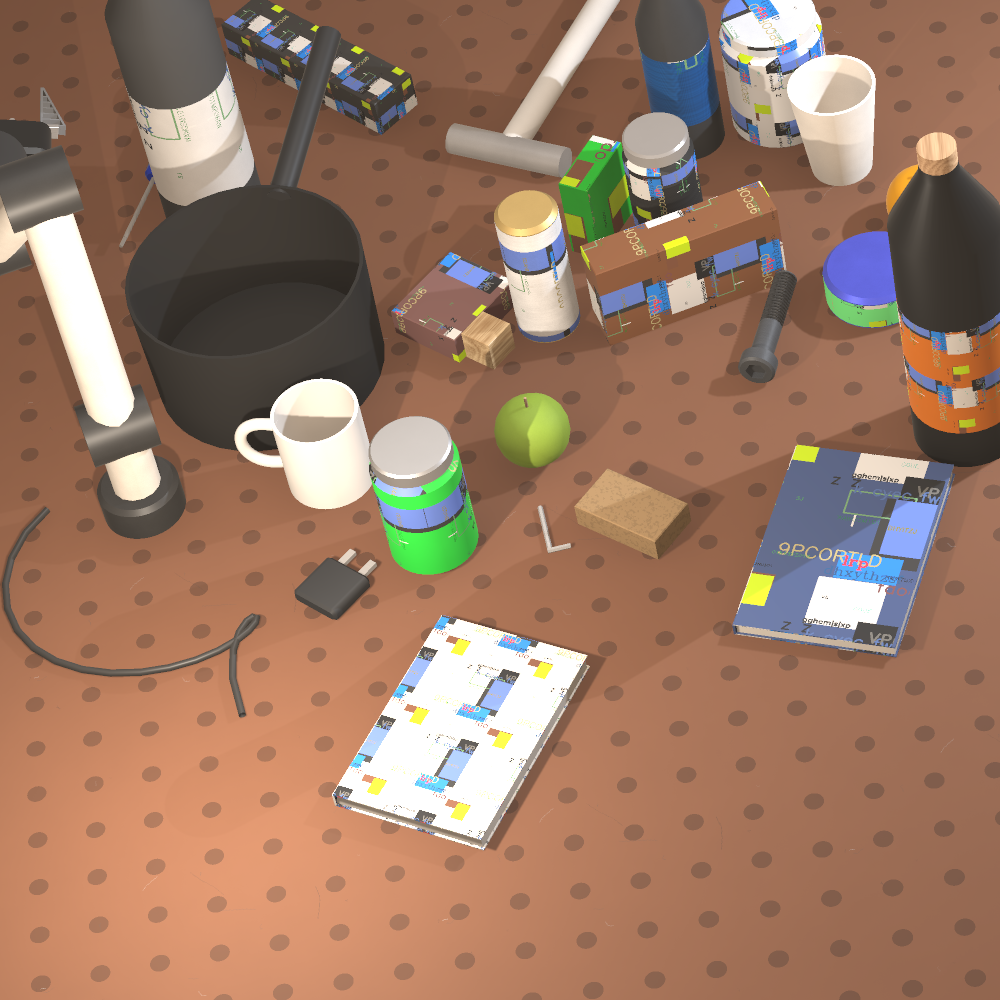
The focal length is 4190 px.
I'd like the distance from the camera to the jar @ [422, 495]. About 3.27 metres
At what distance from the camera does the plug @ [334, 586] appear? About 3.34 metres
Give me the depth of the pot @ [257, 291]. About 3.59 metres
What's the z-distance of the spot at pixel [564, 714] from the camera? About 3.23 metres
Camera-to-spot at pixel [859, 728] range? About 3.17 metres
